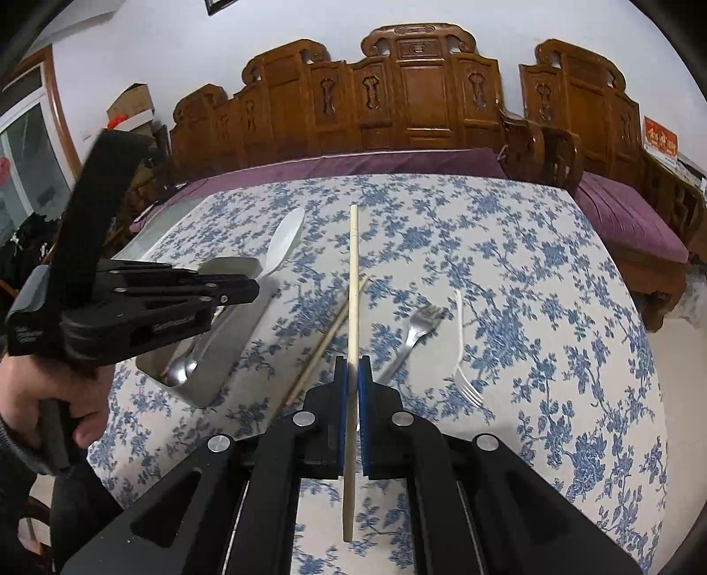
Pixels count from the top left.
| depth of point (324, 224) | 0.5 m |
| d(point (324, 224), point (186, 192)) | 1.4 m |
| depth to point (134, 193) | 1.3 m |
| depth reading for point (283, 383) | 0.3 m |
